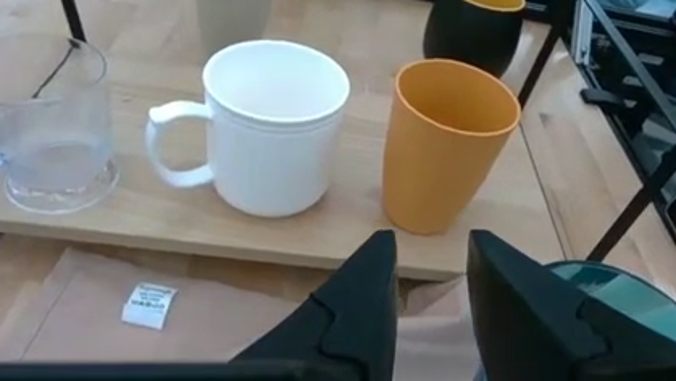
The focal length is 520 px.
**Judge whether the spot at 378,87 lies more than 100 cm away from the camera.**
no

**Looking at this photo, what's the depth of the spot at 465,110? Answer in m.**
I'd estimate 0.346 m.

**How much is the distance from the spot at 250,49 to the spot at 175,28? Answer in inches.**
That's roughly 12.3 in.

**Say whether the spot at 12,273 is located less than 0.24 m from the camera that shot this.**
no

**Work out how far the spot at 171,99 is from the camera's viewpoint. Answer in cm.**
It's 43.8 cm away.

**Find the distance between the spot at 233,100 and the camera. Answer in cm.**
Roughly 32.2 cm from the viewpoint.

